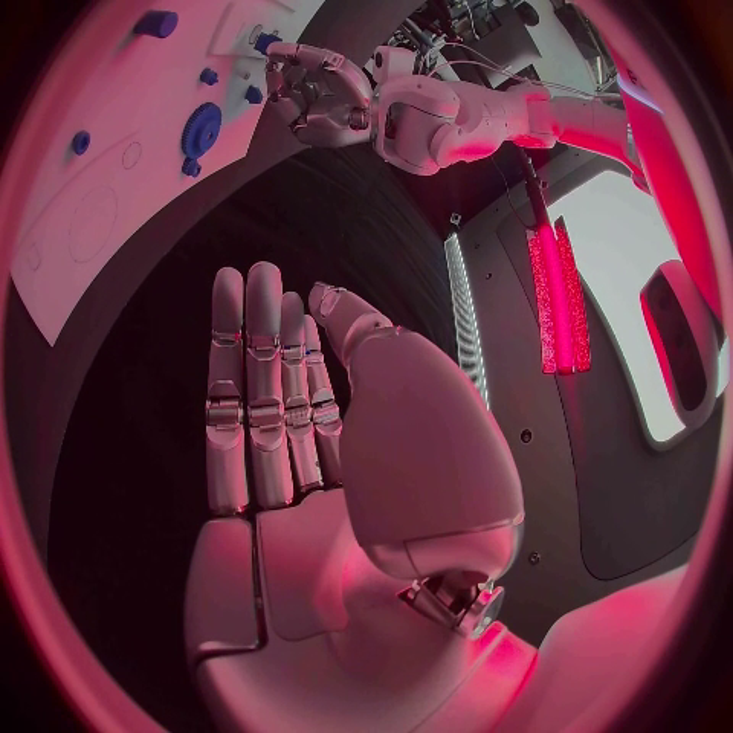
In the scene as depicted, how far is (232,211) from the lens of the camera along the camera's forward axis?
33.1 centimetres

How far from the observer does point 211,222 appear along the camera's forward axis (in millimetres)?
291

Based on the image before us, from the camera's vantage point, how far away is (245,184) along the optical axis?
357 millimetres

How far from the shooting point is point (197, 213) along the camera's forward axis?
0.840 feet

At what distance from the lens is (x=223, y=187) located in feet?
0.93
